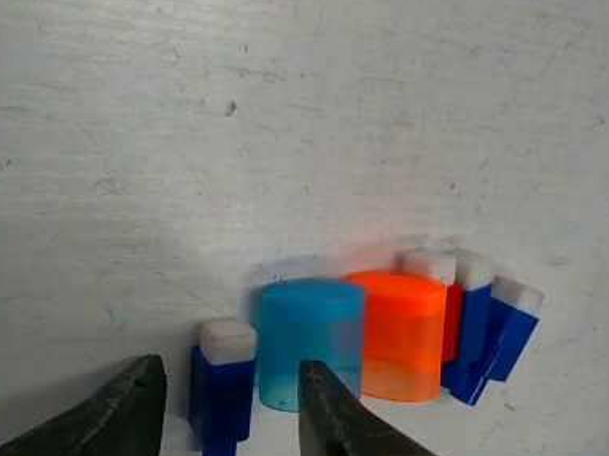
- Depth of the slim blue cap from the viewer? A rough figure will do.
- 150 millimetres
